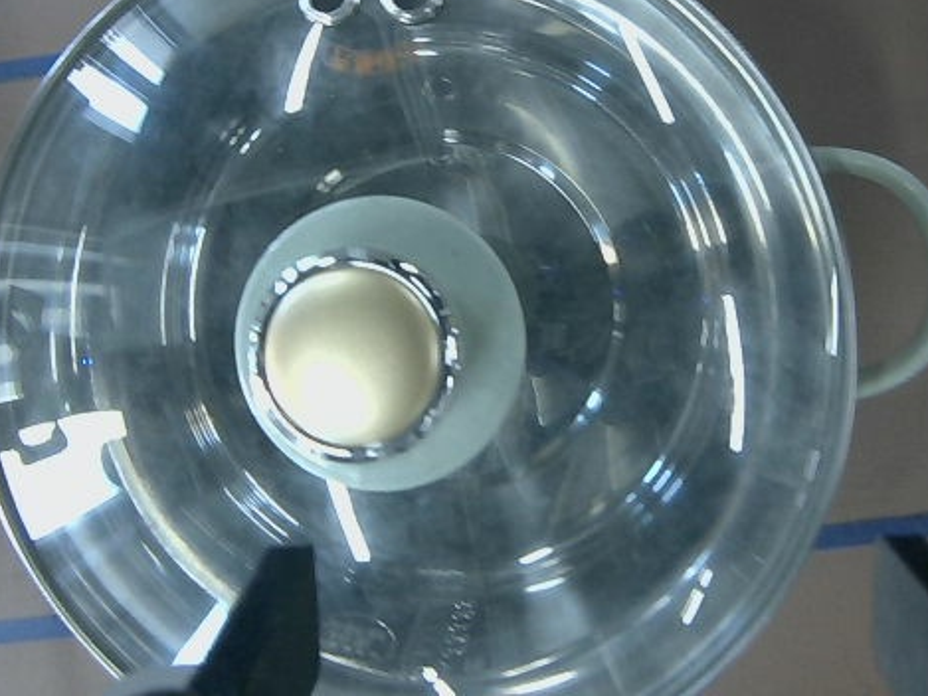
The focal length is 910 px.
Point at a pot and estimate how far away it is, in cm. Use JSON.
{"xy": [410, 250], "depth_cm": 21.3}
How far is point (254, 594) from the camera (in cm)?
12.7
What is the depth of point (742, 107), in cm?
25.3
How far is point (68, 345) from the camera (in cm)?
27.2
